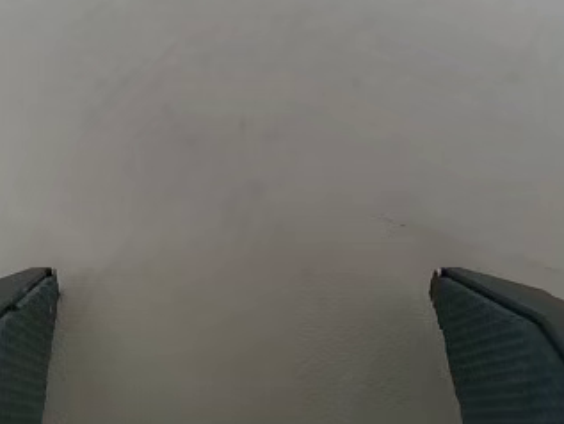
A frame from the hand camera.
Query: What's the range from the camera to point (x=251, y=287)?
Result: In this image, the depth of point (x=251, y=287) is roughly 4.2 inches.
Query: Compute the norm of the vector from point (x=6, y=212) to point (x=207, y=139).
Result: The real-world distance between point (x=6, y=212) and point (x=207, y=139) is approximately 1.4 inches.
Query: Estimate the camera's range to point (x=91, y=47).
Result: The camera sees point (x=91, y=47) at a depth of 5.0 inches.
Query: From where this photo was taken, how far away is point (x=253, y=109)?
Result: Point (x=253, y=109) has a depth from the camera of 4.9 inches.
Query: In this photo, does point (x=207, y=139) lie less than 3 inches from the point the shot was taken from? (Y/N)
Result: N
Query: I'd like the distance from the camera to point (x=6, y=212).
Result: From where the picture was taken, point (x=6, y=212) is about 4.2 inches away.
